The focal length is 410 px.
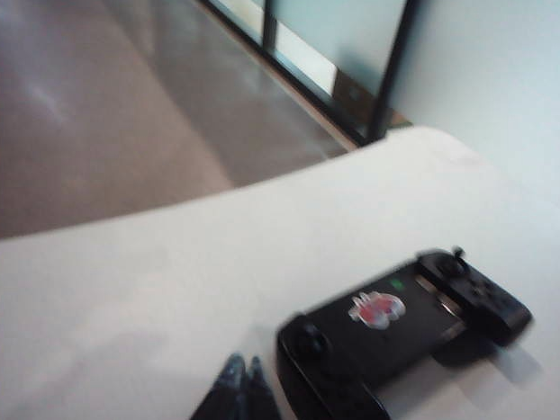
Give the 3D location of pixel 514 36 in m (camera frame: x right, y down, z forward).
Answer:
(0.720, -0.533, 1.250)

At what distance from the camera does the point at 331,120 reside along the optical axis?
2205 mm

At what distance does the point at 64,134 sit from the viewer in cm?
182.4

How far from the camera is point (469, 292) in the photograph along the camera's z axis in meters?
0.36

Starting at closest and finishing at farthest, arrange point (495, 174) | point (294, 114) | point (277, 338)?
point (277, 338), point (495, 174), point (294, 114)

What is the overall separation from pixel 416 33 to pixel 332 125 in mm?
678

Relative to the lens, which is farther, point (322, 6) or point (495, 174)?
point (322, 6)

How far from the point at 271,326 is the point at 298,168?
1523 mm

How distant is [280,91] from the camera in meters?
2.38

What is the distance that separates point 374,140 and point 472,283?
1.70 metres

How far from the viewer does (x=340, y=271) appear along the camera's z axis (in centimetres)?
41.7

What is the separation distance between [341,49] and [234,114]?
2.072 ft

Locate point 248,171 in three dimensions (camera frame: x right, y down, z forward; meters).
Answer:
(-0.136, -0.170, 1.793)

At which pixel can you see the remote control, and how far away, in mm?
(403,326), 344 mm

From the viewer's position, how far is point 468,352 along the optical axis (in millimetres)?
350

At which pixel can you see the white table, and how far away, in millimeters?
[151, 290], 374 millimeters

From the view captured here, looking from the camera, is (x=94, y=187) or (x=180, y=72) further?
(x=180, y=72)

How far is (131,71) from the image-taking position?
7.650 ft

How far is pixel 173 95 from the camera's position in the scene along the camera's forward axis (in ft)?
7.20
